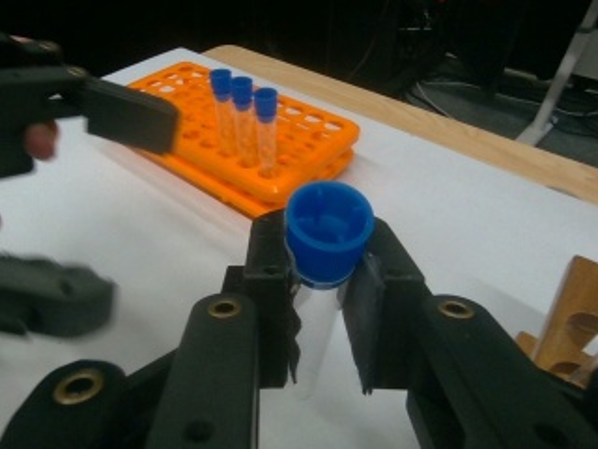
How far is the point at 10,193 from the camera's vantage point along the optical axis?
1.194 ft

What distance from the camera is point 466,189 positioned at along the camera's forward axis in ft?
1.244

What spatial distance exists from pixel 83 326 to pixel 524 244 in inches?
12.90

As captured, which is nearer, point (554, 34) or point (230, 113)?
point (230, 113)

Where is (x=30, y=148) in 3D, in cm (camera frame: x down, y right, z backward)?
(-3.0, -10.7, -15.4)

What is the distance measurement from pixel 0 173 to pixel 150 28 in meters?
1.317

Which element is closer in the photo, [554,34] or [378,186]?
[378,186]

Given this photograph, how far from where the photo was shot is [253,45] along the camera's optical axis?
1632 millimetres

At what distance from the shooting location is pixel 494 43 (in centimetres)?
155.0

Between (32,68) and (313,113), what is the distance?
25.3cm

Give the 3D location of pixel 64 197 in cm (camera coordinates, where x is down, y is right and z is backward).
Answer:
(-2.5, -21.6, -36.1)

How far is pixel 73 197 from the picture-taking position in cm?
36.1

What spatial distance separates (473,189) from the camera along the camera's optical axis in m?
0.379

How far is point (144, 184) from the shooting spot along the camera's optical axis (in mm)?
377

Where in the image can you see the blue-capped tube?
[327, 246]

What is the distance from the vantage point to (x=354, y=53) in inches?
62.52

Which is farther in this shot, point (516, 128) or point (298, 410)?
point (516, 128)

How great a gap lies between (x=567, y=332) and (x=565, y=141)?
5.625 ft
